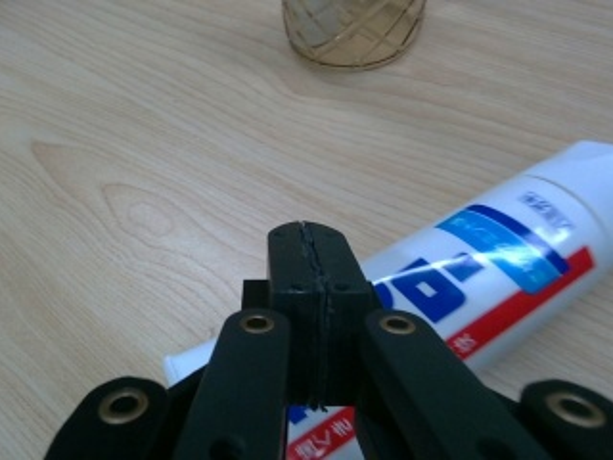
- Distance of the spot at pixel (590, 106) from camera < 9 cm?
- nope
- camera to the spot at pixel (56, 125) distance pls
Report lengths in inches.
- 8.2 in or so.
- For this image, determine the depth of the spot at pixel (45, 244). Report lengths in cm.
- The spot at pixel (45, 244) sits about 17.0 cm away.
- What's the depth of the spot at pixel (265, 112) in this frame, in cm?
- 20.2 cm, roughly.
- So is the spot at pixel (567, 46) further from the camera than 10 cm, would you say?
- yep
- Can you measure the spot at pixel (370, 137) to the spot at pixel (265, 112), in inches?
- The distance is about 2.1 in.
